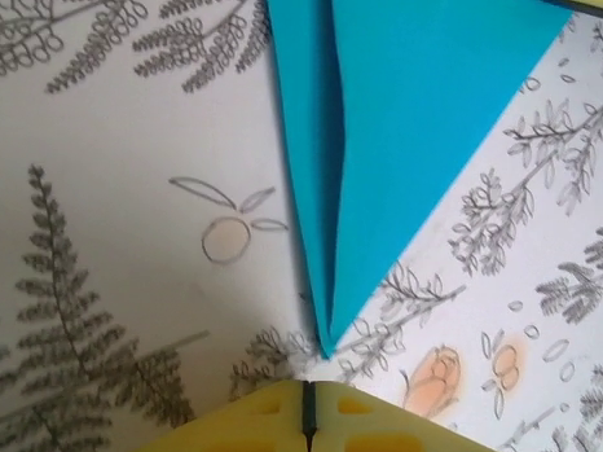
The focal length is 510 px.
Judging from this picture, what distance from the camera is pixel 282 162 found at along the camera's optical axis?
0.09 metres

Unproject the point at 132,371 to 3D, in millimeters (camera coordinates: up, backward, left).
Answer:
(-23, -81, 27)

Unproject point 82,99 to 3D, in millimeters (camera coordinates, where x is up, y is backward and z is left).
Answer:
(18, -70, 31)

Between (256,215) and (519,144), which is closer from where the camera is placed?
(256,215)

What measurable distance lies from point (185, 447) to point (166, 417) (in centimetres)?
1.8

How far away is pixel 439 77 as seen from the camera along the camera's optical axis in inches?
3.91

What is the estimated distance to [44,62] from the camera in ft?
0.22

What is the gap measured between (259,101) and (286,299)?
0.04 m

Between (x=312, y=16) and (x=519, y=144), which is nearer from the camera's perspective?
(x=312, y=16)

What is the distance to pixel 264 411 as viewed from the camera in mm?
79

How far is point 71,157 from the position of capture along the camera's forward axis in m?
0.07

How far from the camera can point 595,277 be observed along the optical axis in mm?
148

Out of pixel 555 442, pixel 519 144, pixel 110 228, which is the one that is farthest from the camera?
pixel 555 442

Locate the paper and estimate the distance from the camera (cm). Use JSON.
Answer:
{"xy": [399, 104], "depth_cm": 9.6}

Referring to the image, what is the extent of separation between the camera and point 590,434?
16.4cm

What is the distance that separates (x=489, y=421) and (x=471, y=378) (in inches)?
0.67

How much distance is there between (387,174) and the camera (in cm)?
9.8

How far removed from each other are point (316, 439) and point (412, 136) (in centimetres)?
5.9
